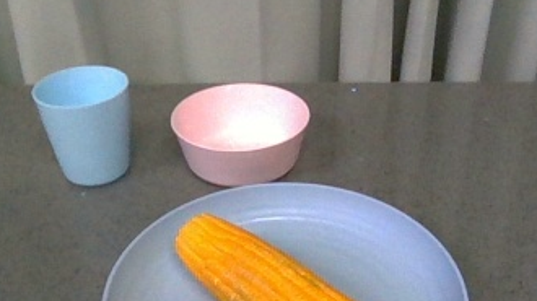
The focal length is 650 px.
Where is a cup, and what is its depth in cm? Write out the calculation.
Pixel: (98, 157)
Edges: (81, 65), (81, 184)
Size in pixels = 184 − 65 = 119 px
True size ≈ 10.2 cm
Distance from the camera = focal length × true size / size in pixels = 650 × 10.2 / 119 = 55.7 cm
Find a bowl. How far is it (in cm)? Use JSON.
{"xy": [240, 129], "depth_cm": 60.5}
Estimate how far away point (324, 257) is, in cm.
45.4
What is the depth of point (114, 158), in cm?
53.9
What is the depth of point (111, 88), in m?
0.549
